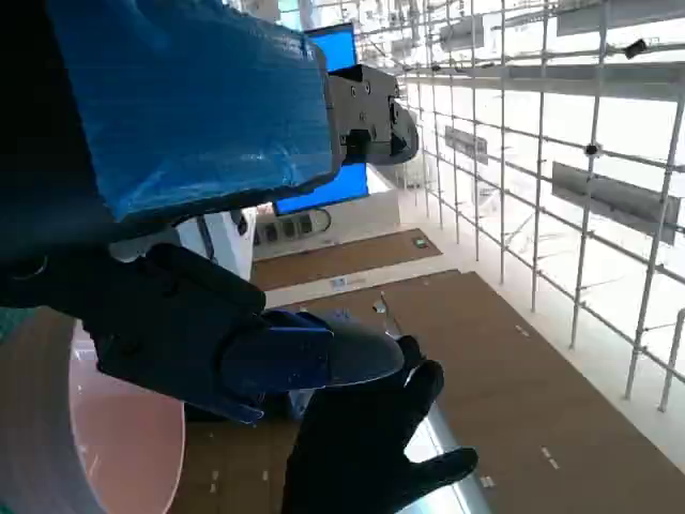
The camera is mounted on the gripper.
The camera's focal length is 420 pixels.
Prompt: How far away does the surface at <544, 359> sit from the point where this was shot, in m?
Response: 2.950 metres

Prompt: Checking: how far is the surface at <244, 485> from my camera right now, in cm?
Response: 231.1 centimetres

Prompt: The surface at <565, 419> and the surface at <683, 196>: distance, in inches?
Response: 60.0 inches

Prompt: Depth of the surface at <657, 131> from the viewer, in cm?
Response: 255.1 centimetres

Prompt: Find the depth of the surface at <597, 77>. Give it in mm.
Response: 2780 millimetres

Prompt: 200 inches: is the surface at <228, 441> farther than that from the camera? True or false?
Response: False

